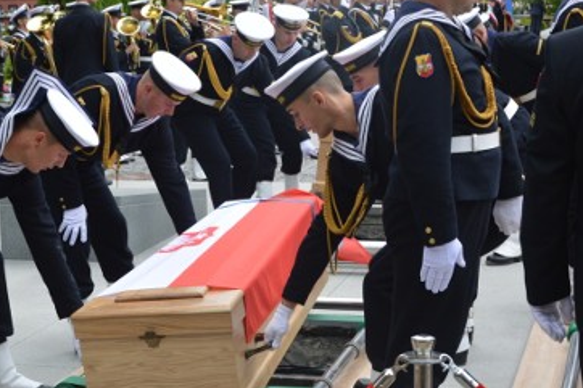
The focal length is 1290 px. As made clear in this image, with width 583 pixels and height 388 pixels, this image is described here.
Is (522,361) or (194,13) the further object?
(194,13)

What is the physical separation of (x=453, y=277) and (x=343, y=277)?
4.32 m

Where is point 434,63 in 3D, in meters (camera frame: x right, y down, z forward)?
(0.50, -0.46, 4.54)

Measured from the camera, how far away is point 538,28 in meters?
18.7

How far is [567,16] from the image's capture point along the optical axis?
27.4 ft

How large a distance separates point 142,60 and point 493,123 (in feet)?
42.5

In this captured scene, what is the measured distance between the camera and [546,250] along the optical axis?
3608 mm

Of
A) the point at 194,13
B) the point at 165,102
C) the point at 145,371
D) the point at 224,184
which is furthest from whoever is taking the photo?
the point at 194,13

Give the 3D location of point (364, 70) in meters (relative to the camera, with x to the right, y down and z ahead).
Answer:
(0.32, -0.54, 5.67)

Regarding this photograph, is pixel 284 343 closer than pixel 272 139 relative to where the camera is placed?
Yes

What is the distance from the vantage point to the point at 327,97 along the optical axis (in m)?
5.27

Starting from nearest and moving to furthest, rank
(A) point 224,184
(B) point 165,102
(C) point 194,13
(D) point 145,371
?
1. (D) point 145,371
2. (B) point 165,102
3. (A) point 224,184
4. (C) point 194,13

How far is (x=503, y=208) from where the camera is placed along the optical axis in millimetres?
5352

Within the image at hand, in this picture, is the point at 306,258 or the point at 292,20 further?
the point at 292,20

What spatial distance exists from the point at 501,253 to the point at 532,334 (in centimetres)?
225

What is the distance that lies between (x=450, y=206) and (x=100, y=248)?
3279 mm

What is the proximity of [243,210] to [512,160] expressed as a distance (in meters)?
2.77

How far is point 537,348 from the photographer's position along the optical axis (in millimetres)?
6845

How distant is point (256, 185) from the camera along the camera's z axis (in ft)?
39.5

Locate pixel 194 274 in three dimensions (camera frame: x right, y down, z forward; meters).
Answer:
(-0.44, 0.36, 5.79)

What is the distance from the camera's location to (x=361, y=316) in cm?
741

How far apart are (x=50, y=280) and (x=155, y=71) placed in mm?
1173

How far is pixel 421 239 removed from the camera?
4.69m
